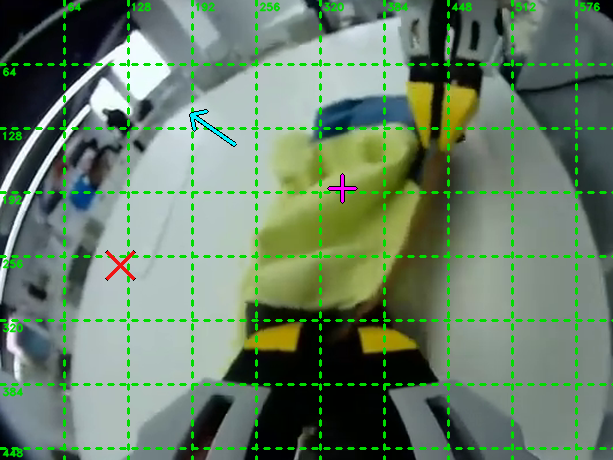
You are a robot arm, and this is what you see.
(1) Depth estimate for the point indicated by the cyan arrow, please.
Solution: The depth is 74.0 cm.
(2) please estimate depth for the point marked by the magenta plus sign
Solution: Roughly 16.3 cm from the viewpoint.
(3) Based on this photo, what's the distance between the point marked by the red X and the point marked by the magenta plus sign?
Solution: Close to 55.2 cm.
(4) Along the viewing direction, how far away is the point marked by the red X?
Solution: About 44.6 cm.
